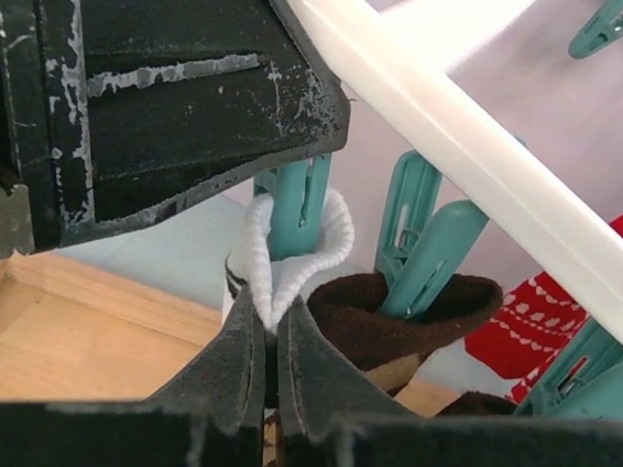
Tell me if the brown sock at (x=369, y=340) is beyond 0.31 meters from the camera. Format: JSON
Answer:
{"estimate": false}
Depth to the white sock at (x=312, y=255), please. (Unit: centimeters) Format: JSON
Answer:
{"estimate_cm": 14.6}
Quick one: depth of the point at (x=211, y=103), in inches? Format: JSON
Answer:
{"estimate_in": 4.0}
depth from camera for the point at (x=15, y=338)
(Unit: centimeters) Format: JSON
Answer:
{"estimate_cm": 50.4}
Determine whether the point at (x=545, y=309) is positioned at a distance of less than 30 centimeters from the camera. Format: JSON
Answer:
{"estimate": false}
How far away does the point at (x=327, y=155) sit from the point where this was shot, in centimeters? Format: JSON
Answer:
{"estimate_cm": 13.9}
